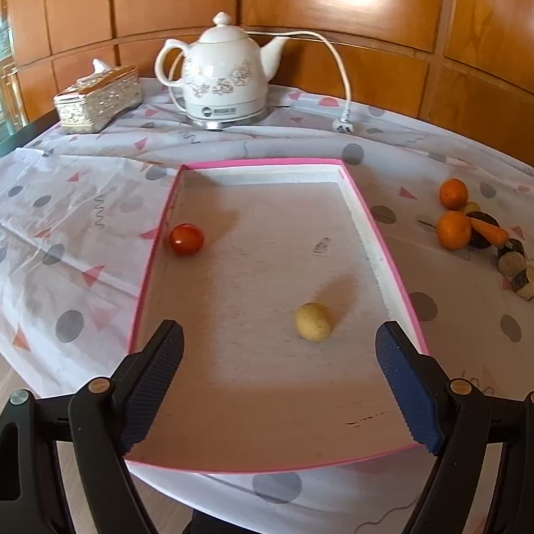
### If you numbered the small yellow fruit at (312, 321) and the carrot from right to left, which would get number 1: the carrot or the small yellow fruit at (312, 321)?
the carrot

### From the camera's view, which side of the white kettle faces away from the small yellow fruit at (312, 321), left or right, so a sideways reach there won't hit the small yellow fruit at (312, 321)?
left

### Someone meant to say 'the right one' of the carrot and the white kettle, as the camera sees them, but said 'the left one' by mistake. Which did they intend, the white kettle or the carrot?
the carrot

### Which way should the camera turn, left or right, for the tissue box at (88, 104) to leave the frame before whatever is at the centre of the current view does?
right

